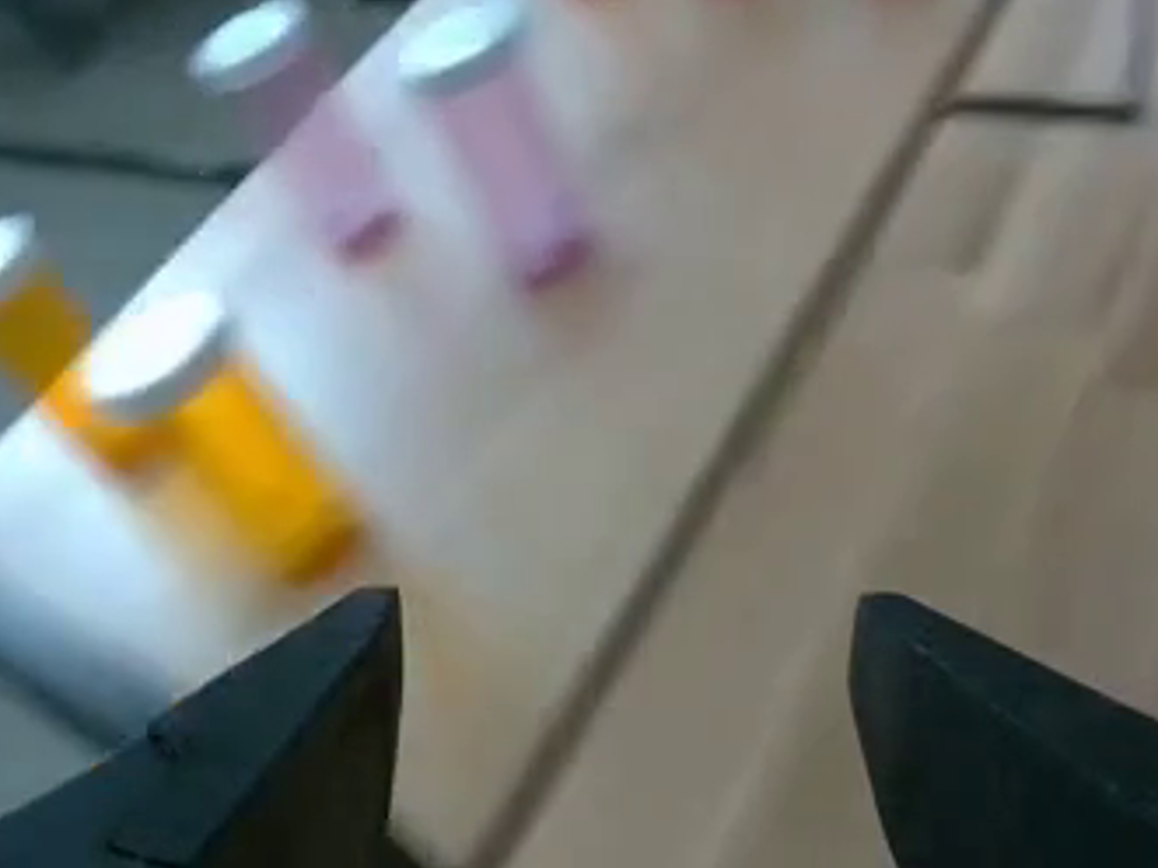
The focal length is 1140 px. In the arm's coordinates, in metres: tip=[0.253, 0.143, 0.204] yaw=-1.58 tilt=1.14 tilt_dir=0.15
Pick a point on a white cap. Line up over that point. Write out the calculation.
White cap: at (155, 355)
Going straight down, the gripper lands: below the image
Offset right in the image ≈ -0.086 m
Offset up in the image ≈ 0.086 m
Image right, in the arm's axes = (cos(yaw), sin(yaw)) = (cos(-1.58), sin(-1.58)) = (-0.009, -1.000)
Image up, in the arm's axes = (-sin(yaw), cos(yaw)) = (1.000, -0.009)
Move = offset right · image right + offset up · image up = -0.086 · (-0.009, -1.000) + 0.086 · (1.000, -0.009) = (0.087, 0.085) m
New position = tip + move = (0.253, 0.143) + (0.087, 0.085) = (0.340, 0.228) m
Length of the move = √(0.087² + 0.085²) = 0.122 m
Already lined up (within 0.02 m)? 0.122 ≥ 0.02, so no
